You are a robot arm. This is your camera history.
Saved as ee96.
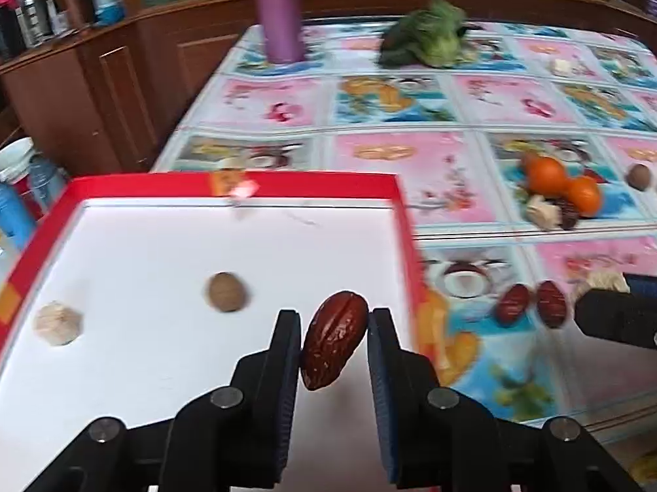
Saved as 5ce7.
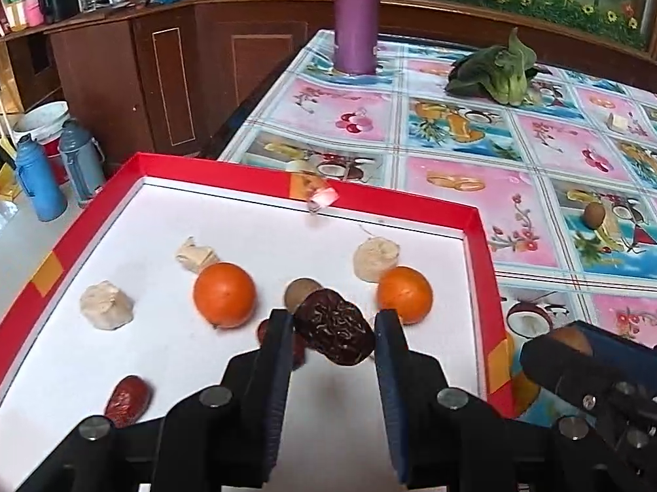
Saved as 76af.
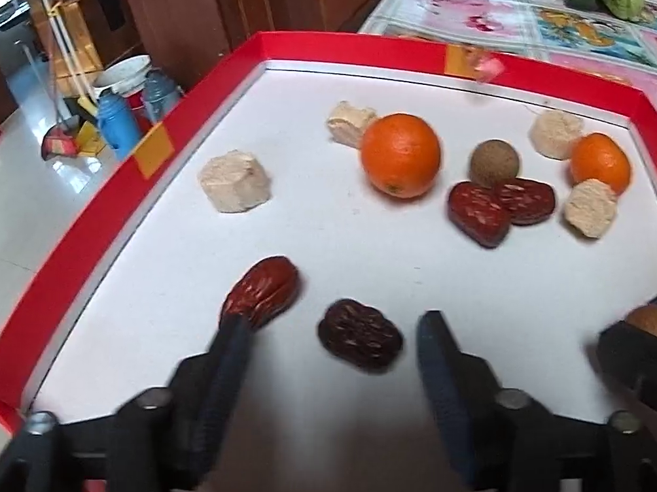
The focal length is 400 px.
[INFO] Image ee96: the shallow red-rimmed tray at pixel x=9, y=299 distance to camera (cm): 20.1
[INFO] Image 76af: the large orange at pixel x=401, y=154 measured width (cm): 3.2
